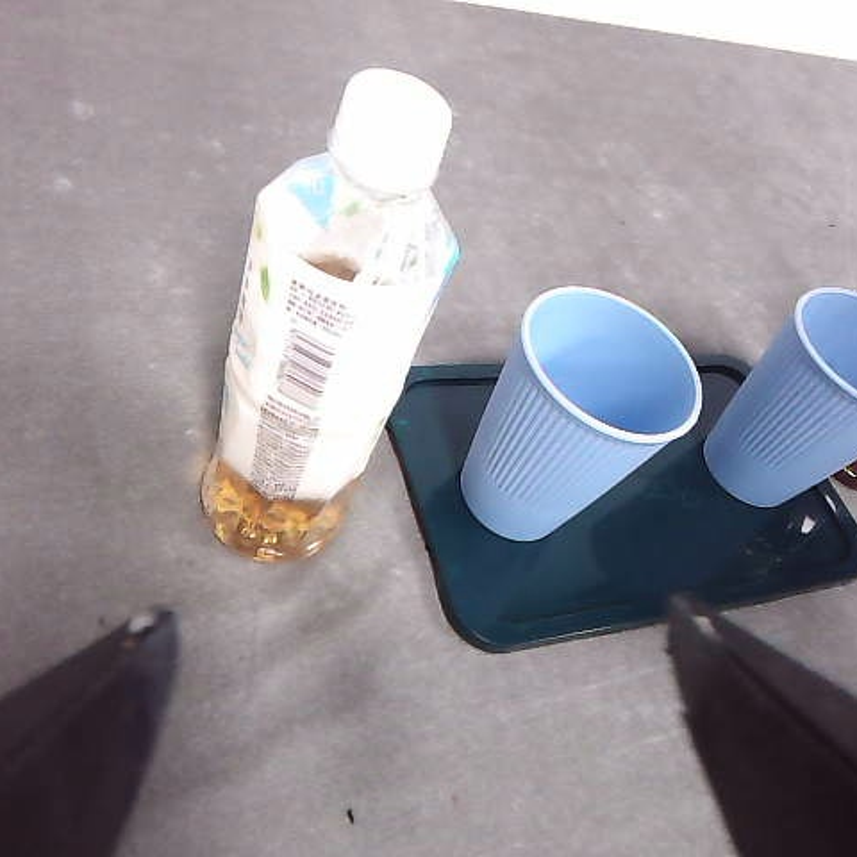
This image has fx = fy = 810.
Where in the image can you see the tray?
column 625, row 570
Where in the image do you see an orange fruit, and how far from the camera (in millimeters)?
This photo doesn't show any orange fruit.
